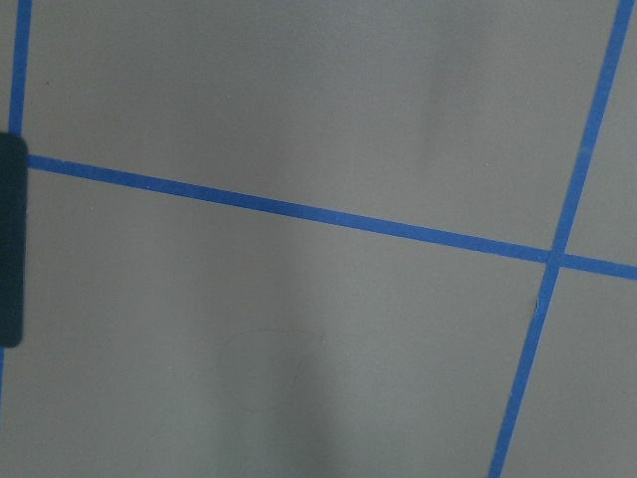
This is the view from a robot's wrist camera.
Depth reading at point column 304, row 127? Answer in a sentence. Judging by eye, point column 304, row 127 is 32.2 centimeters from the camera.
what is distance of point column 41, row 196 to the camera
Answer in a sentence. From the viewpoint of this photo, point column 41, row 196 is 33.5 centimeters away.
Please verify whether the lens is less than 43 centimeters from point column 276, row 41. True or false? True
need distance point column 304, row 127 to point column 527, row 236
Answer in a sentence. The distance of point column 304, row 127 from point column 527, row 236 is about 17.8 centimeters.
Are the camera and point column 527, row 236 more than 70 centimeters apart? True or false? False
